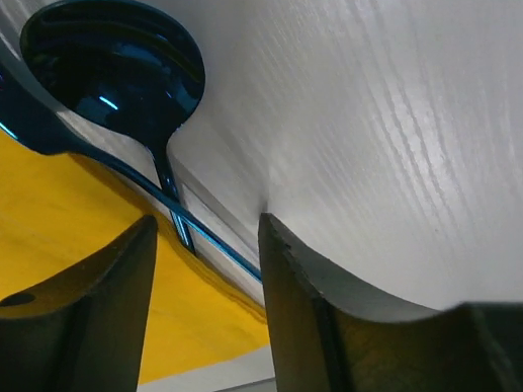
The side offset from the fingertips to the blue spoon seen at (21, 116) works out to 5 centimetres left.
